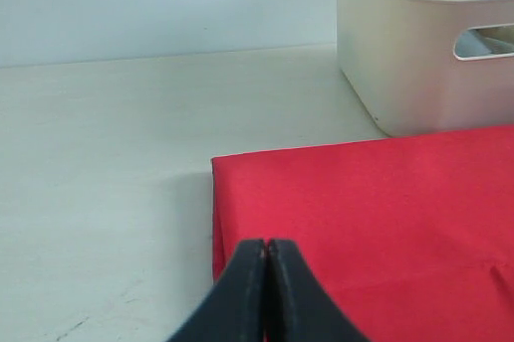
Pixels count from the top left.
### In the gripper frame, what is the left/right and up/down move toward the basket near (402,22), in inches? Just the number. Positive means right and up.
(+4.4, +0.9)

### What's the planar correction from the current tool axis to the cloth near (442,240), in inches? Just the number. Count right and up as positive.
(+5.0, -4.6)

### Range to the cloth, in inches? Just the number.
14.0

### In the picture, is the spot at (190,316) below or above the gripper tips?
below

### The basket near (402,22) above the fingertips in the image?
yes

